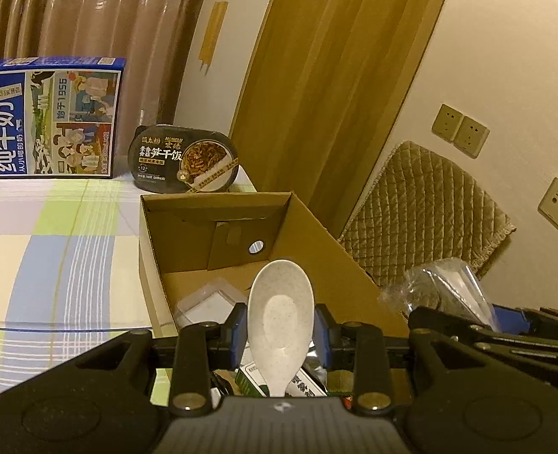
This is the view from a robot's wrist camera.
Input: Compute the depth difference, the spot at pixel (180, 6) minus the spot at pixel (100, 326).
Output: 757 mm
Input: Compute the depth difference, the spot at pixel (345, 195) minus the spot at pixel (254, 198).
Output: 615 mm
Input: Compute the depth difference, the spot at pixel (34, 214) minus the spot at pixel (351, 297).
Output: 56 mm
Input: camera to the spot at pixel (37, 95) distance pls
Output: 391 mm
